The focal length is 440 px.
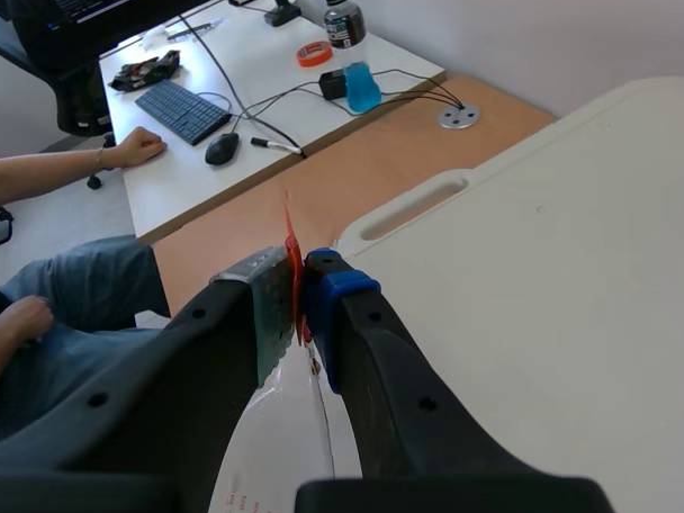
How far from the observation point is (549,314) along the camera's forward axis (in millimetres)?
272

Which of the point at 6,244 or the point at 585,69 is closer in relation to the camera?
the point at 585,69

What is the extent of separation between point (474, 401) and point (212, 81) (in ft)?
3.766

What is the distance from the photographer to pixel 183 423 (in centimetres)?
7.6

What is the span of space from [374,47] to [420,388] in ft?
3.623

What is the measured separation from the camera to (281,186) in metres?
0.802

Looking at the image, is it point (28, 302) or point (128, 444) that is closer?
point (128, 444)

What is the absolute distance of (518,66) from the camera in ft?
2.427

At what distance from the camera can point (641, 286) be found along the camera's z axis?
26.6cm

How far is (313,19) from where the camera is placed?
53.45 inches

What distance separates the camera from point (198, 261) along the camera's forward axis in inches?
28.80

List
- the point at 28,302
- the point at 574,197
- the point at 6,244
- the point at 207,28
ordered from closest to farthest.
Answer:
the point at 574,197, the point at 28,302, the point at 207,28, the point at 6,244

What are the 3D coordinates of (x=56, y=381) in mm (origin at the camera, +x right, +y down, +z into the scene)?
(-530, 233, 811)

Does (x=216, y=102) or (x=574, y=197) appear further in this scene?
(x=216, y=102)

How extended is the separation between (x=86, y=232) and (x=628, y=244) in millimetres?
2376

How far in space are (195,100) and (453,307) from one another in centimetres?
99.4

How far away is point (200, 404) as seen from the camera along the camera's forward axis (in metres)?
0.082

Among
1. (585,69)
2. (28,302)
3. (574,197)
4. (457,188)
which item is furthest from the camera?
(28,302)

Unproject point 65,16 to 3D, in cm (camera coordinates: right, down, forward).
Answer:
(-62.6, -54.5, 98.5)

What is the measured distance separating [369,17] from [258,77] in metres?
0.321

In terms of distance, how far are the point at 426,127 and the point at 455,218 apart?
500mm

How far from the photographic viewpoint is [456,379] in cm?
26.3

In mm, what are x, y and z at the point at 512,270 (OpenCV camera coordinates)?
(116, 10, 299)
